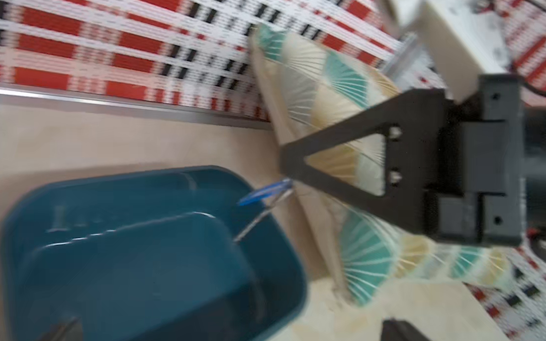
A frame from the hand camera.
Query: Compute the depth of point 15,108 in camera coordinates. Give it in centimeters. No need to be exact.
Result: The depth is 33 centimeters.
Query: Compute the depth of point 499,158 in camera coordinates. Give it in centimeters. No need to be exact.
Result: The depth is 15 centimeters.
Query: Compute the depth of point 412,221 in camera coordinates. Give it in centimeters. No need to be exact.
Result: The depth is 17 centimeters.
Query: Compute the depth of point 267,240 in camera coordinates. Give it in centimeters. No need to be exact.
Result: The depth is 37 centimeters.
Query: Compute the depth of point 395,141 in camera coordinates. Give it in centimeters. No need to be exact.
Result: The depth is 18 centimeters.
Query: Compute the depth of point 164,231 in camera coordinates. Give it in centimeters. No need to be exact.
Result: The depth is 34 centimeters.
